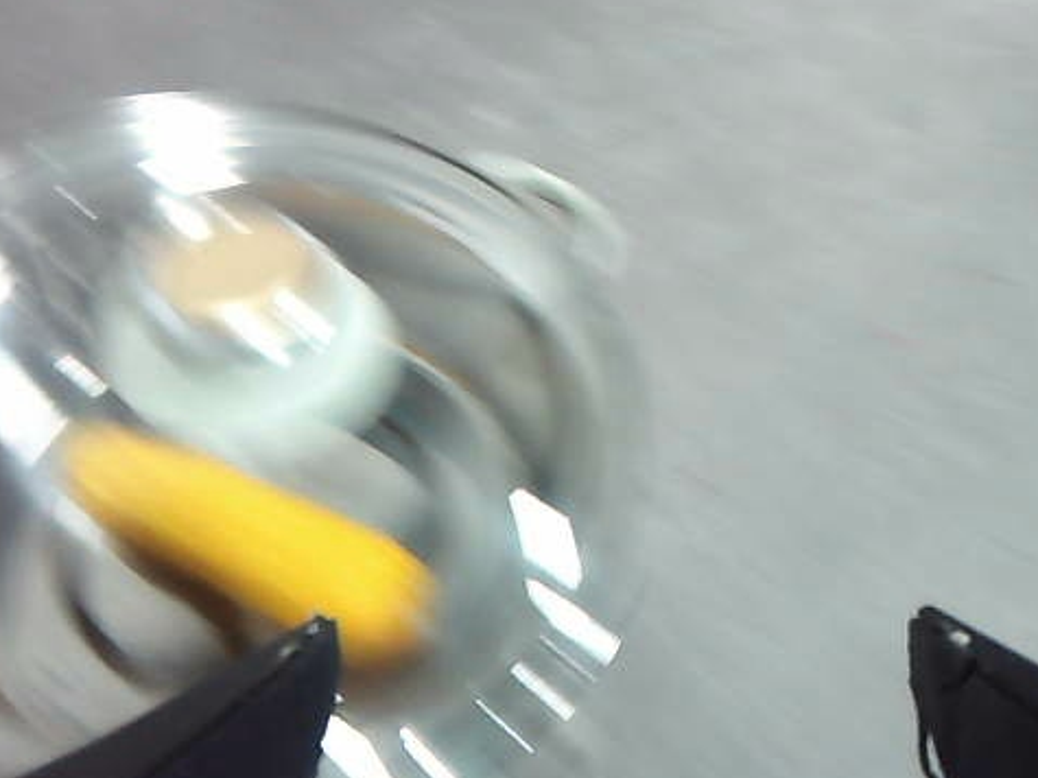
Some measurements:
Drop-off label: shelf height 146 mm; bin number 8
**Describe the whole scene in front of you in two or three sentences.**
A shiny, clear or metallic round container sits on a plain grey surface, holding a long yellow object and a pale whitish-green round item with a tan top. The picture is blurred by motion and has bright reflections. Two dark gripper fingers reach in from the bottom edge.

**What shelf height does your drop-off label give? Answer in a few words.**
146 mm

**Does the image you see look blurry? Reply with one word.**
Yes

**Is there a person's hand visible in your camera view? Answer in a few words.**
No, none is visible.

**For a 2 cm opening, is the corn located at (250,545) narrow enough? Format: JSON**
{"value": false}

